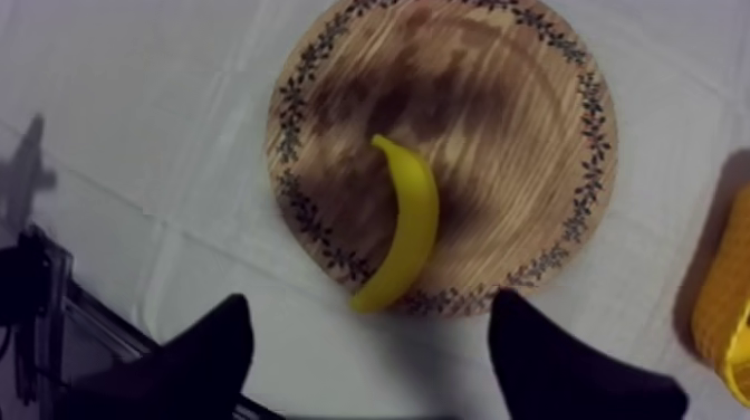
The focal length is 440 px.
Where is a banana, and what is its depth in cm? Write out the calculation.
Pixel: (396, 275)
Opposite edges: (388, 305), (409, 150)
Apparent size = sqrt((409 - 388)**2 + (305 - 150)**2) = 156 px
True size ~ 12.7 cm
Depth = focal length * true size / apparent size = 440 * 12.7 / 156 = 35.8 cm
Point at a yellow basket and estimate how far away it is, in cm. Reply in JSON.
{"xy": [722, 306], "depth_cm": 28.0}
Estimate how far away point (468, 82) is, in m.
0.358
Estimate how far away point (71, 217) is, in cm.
42.1
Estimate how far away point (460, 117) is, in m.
0.359
